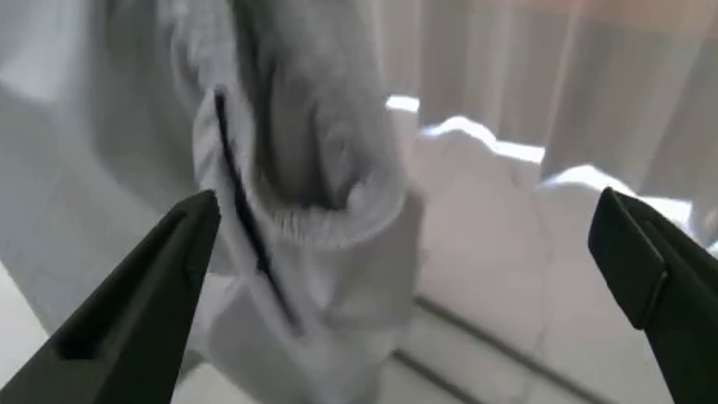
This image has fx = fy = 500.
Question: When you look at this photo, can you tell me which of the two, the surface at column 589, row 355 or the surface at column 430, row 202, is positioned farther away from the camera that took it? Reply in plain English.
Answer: Measured from the camera, the farther of the surface at column 589, row 355 and the surface at column 430, row 202 is the surface at column 430, row 202.

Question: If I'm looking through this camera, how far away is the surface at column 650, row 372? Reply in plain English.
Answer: Along the camera's viewing axis, the surface at column 650, row 372 is 101 centimeters out.

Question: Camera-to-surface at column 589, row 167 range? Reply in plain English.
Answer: The z-distance from the camera to the surface at column 589, row 167 is 136 centimeters.

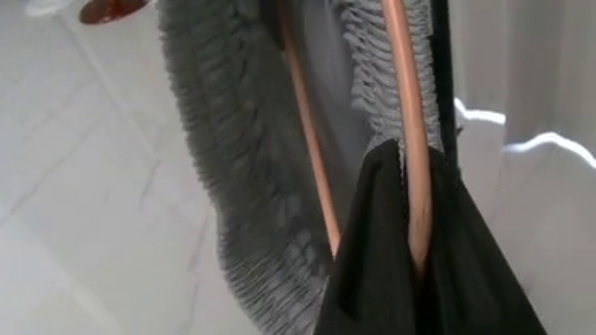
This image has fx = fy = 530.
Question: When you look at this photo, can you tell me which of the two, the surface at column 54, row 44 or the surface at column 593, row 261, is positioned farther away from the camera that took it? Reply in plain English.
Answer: Measured from the camera, the farther of the surface at column 54, row 44 and the surface at column 593, row 261 is the surface at column 54, row 44.

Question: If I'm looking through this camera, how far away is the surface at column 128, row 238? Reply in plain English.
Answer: Along the camera's viewing axis, the surface at column 128, row 238 is 158 centimeters out.

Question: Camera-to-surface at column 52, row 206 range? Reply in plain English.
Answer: The z-distance from the camera to the surface at column 52, row 206 is 176 centimeters.

